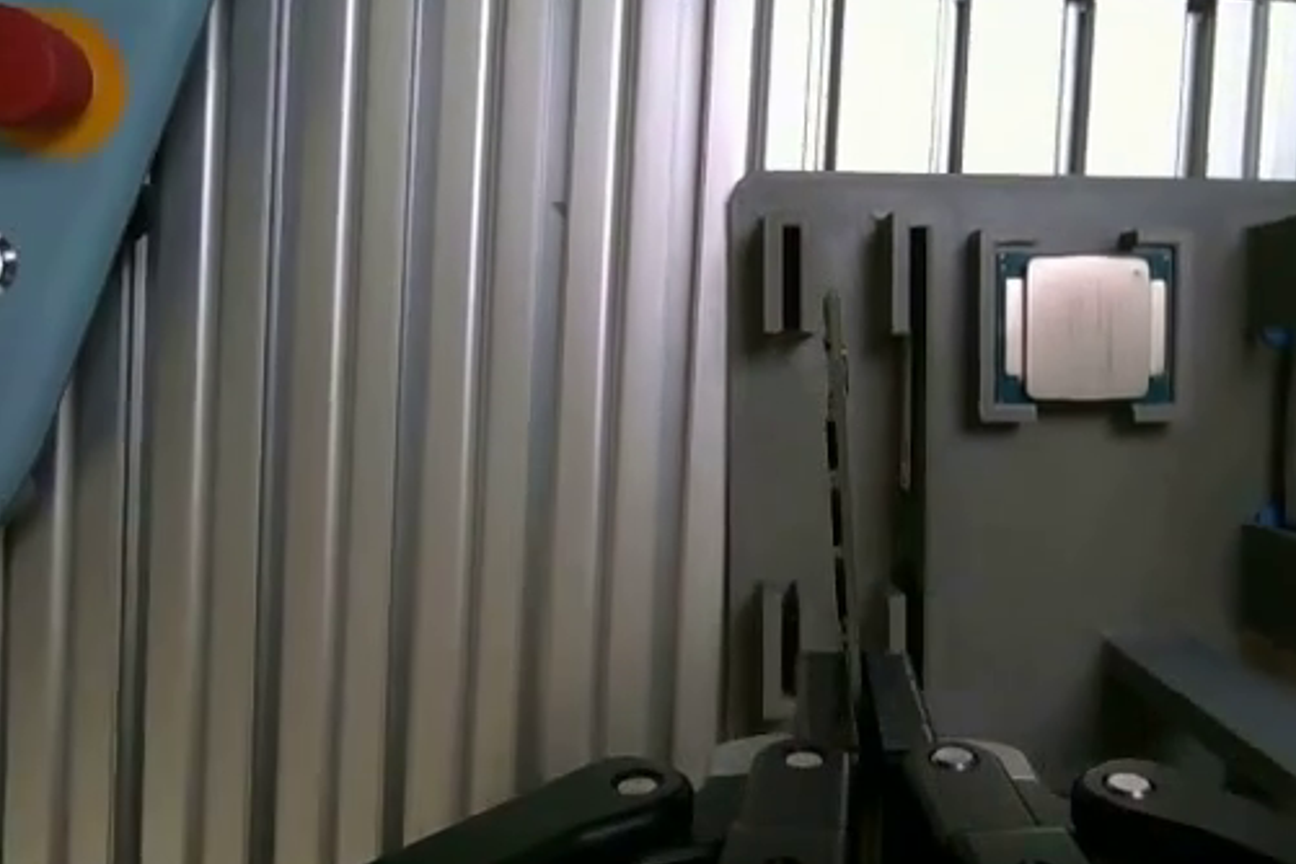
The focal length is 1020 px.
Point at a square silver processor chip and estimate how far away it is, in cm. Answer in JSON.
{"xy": [1095, 347], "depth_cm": 29.5}
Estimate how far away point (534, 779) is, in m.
0.31
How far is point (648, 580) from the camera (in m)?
0.31
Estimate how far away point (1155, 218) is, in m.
0.31
